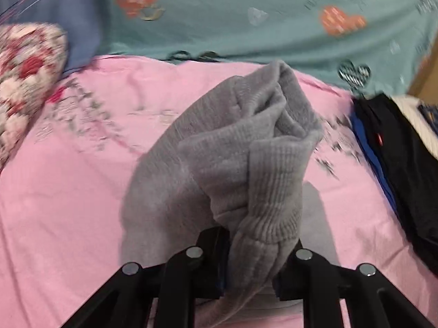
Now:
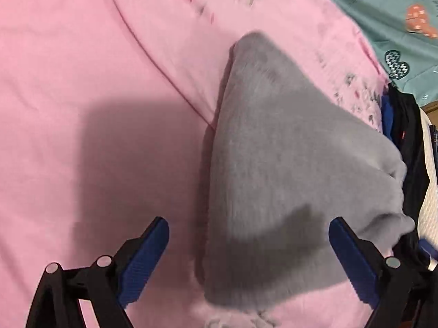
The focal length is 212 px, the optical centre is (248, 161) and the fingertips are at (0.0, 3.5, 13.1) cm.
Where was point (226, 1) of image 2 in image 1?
[151, 132]
